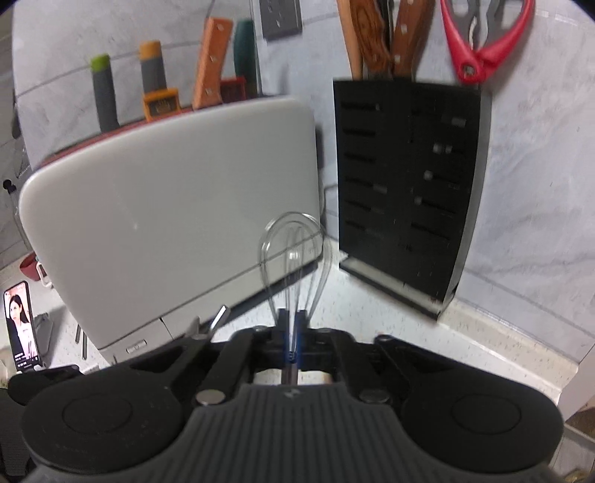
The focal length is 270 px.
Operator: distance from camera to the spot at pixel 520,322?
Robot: Estimated at 0.239 m.
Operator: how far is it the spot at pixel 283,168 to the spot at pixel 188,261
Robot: Best guess: 0.164 m.
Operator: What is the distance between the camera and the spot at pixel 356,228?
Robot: About 0.333 m.
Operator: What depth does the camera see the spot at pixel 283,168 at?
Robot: I'd say 0.344 m.
